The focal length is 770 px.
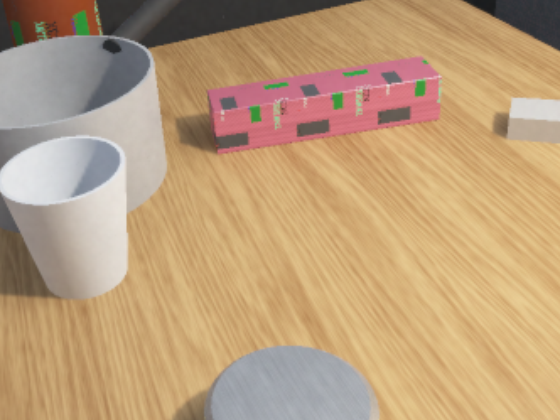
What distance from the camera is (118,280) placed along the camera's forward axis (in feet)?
1.700

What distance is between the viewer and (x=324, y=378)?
0.398m

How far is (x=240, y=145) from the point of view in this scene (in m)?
0.654

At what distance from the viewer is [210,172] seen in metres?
0.631

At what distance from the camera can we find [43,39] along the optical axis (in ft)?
2.229

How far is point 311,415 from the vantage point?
1.243ft

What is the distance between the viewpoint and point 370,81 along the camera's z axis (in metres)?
0.658

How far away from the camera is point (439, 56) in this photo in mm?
786

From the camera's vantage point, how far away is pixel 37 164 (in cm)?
51.2
